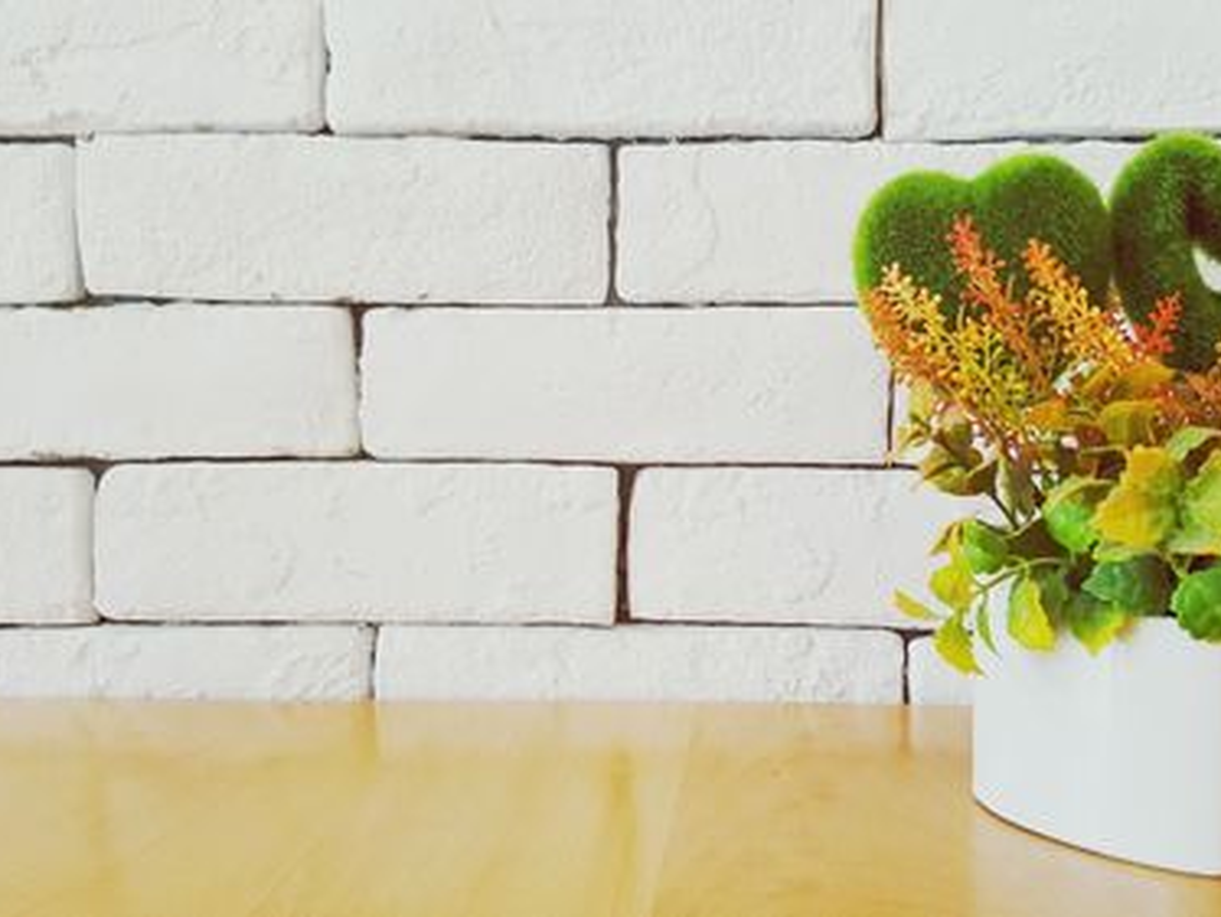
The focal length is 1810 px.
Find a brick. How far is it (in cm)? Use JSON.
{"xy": [341, 217], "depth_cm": 74.1}
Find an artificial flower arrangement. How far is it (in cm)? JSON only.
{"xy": [1150, 403], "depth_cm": 54.8}
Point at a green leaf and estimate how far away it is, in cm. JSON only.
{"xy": [1219, 504], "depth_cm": 52.7}
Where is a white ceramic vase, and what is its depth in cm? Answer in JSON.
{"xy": [1144, 745], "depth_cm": 56.2}
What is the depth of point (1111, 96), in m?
0.734
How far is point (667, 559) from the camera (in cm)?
74.7
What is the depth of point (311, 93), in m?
0.742
